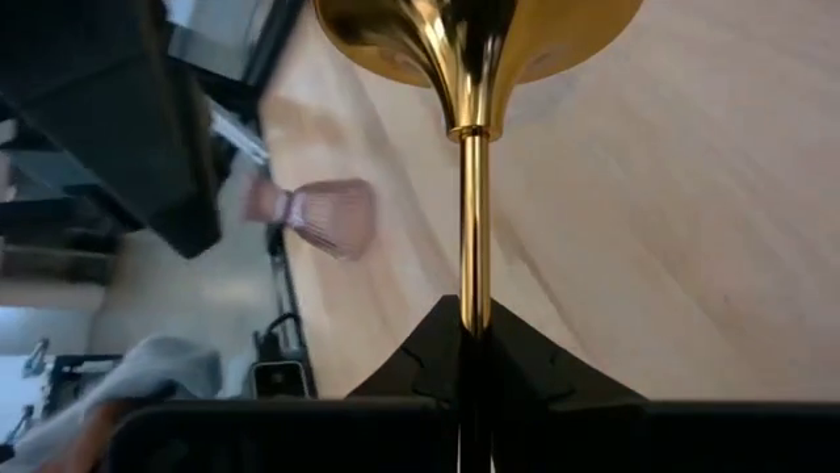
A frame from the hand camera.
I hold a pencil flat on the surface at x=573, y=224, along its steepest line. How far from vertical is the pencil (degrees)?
90°
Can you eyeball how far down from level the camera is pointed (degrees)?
39°
